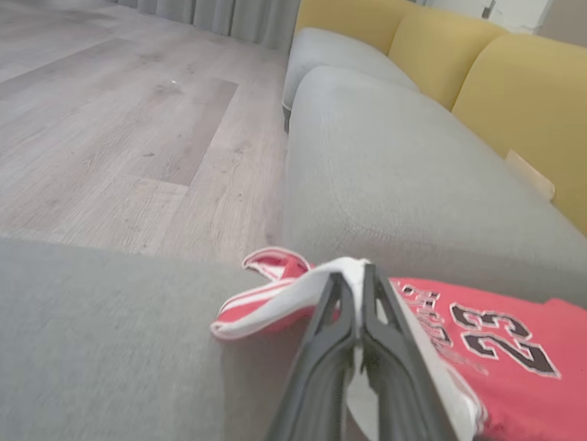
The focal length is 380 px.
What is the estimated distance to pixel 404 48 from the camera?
216.9 centimetres

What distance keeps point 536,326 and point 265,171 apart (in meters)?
1.127

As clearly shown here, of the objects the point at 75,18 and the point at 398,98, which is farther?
the point at 75,18

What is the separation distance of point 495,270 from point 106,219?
855 millimetres

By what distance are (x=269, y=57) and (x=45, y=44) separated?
155.2cm

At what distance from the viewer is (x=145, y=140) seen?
1.352 m

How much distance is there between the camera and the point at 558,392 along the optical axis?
0.240 m

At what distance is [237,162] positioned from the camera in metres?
1.371

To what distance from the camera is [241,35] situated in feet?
11.158

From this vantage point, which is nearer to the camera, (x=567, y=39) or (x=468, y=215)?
(x=468, y=215)

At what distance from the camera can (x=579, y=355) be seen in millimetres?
292

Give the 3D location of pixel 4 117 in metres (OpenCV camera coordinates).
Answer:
(-0.860, -0.308, 1.263)

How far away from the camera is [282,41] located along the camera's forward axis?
3.420m

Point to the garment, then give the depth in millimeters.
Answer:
(555, 405), 222 millimeters

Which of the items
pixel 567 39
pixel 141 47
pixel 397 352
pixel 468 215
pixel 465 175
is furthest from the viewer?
pixel 141 47

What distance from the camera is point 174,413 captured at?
8.30 inches

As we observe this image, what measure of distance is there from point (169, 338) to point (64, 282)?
3.79 inches

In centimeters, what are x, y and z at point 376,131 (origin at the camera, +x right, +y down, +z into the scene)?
(18.2, -19.3, 81.3)
